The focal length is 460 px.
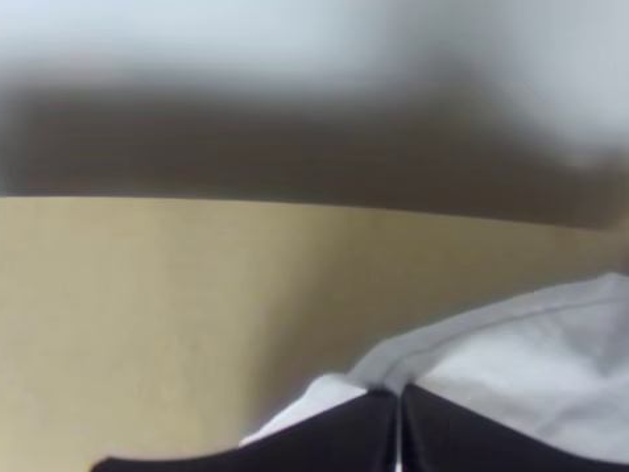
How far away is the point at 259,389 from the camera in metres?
0.228

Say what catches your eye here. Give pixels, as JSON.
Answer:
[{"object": "t-shirt", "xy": [615, 363]}]

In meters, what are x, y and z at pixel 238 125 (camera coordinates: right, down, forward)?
(-0.088, -0.123, 0.495)

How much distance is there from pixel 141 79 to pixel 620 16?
0.489 meters

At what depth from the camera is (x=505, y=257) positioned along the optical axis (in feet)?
1.117

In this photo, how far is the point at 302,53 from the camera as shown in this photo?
0.414 meters

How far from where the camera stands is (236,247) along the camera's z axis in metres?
0.258

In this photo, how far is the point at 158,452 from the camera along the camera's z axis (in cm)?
19.5

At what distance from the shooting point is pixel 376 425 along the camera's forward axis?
7.0 centimetres

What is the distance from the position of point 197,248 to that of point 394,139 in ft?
1.228

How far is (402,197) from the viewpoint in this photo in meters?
0.703

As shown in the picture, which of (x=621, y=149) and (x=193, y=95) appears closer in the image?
(x=193, y=95)

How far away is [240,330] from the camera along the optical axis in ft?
0.781

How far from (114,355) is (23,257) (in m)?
0.073

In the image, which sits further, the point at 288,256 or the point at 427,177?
the point at 427,177

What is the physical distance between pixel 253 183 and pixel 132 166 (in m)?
0.166

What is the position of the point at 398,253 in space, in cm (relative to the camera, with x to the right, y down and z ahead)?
(5.6, 1.2, 30.0)

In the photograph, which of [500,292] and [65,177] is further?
[65,177]
